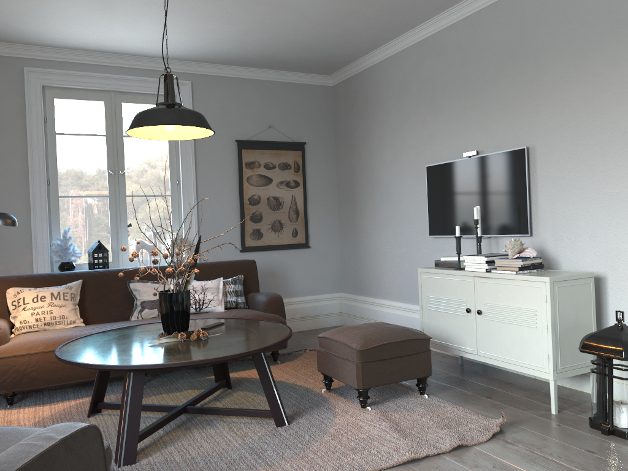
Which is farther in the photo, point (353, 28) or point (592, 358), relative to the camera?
point (353, 28)

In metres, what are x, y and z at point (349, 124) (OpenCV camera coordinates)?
(0.37, -1.14, 5.76)

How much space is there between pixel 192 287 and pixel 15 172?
1843 millimetres

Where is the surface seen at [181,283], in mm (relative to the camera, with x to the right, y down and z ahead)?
(-758, 296, 3121)

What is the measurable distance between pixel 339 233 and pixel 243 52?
2.17m

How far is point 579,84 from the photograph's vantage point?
3.34 metres

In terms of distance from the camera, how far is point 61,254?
4.64 meters

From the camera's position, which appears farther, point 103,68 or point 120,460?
point 103,68

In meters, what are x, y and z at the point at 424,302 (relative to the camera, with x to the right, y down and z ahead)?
(0.80, 0.51, 3.95)

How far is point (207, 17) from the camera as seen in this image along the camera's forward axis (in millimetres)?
4183

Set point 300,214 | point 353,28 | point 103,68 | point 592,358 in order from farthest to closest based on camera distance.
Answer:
point 300,214, point 103,68, point 353,28, point 592,358

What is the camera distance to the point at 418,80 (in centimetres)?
471

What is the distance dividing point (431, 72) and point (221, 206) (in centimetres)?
236

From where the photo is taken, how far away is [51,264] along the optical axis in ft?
15.7

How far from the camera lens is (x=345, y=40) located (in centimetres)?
483

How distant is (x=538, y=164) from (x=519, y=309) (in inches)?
41.7

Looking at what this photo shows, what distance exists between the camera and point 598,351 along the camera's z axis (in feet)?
8.85

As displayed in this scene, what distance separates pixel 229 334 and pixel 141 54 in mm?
3054

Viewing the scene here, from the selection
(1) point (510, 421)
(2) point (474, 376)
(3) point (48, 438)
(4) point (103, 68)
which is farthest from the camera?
(4) point (103, 68)

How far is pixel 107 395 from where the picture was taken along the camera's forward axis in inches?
145

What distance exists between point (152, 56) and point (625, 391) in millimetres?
4538

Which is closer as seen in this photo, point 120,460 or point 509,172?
point 120,460

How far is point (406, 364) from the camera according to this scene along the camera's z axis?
10.6 ft
